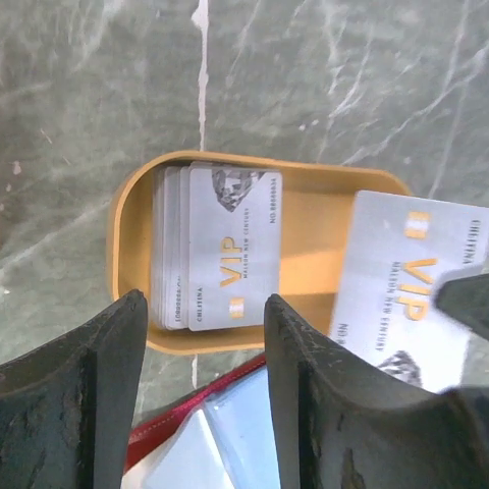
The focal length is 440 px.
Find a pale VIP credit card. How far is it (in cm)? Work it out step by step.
Position in the image: (234, 208)
Edge pixels: (230, 327), (237, 167)
Apparent span = √((237 − 230)² + (327 − 167)²) = 160 px
True span ≈ 8.7 cm
Distance from the camera = focal length × true span ÷ apparent span = 440 × 8.7 ÷ 160 = 23.9 cm
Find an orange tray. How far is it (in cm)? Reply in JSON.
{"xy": [321, 187], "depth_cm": 29.2}
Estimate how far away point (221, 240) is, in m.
0.235
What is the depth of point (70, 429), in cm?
7.6
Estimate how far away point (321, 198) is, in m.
0.293
